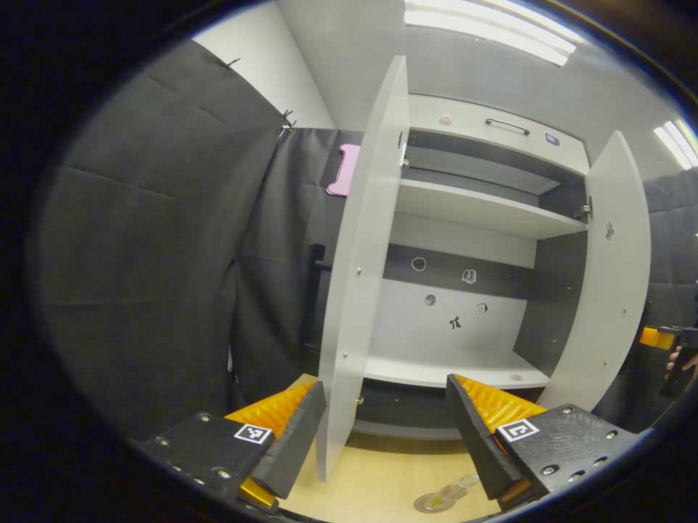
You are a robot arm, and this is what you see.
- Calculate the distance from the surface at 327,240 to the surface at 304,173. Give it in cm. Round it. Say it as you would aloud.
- forty-one centimetres
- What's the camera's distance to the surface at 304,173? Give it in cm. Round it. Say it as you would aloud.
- one hundred six centimetres
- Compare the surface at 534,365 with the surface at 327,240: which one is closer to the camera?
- the surface at 534,365
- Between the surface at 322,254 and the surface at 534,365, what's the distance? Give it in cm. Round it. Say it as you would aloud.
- ninety-three centimetres
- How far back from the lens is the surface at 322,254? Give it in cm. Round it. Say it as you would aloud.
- one hundred centimetres
